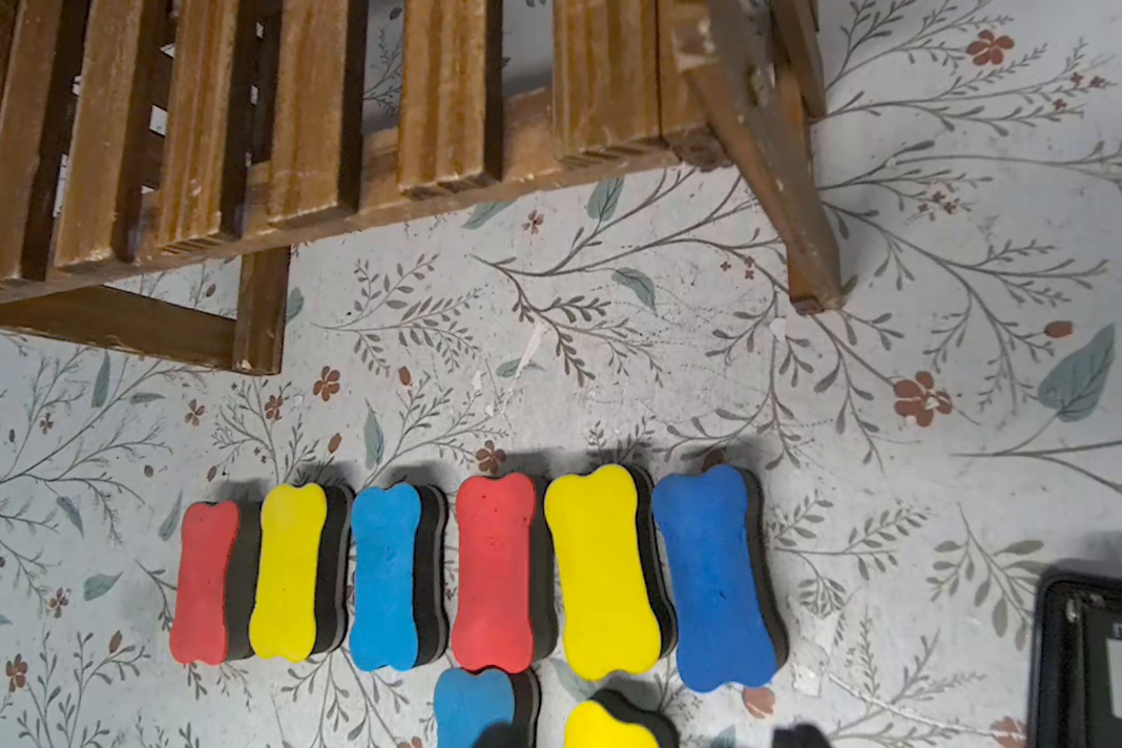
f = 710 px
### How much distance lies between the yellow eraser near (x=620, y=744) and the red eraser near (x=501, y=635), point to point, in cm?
roughly 6.1cm

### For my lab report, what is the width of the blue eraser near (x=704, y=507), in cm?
roughly 3.4cm

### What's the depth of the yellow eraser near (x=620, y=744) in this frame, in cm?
roughly 25.3cm

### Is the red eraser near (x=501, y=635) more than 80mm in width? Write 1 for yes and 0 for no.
0

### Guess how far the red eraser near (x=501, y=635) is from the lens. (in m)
roughly 0.278m

